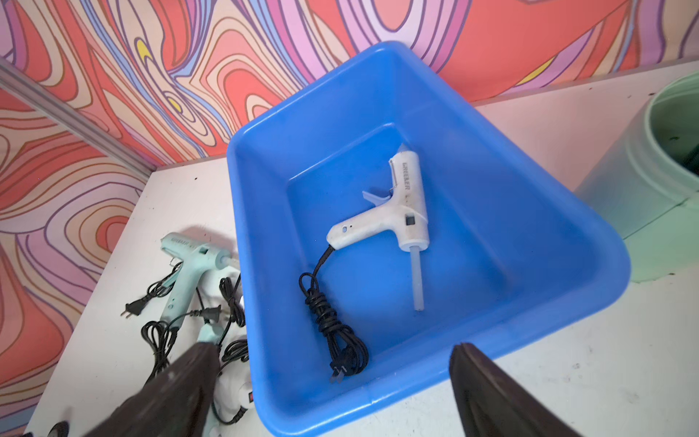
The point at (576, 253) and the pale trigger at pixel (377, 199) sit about 23 cm from each other.
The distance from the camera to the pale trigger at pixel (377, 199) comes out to 38 cm.
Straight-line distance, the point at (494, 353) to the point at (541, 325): 4 cm.
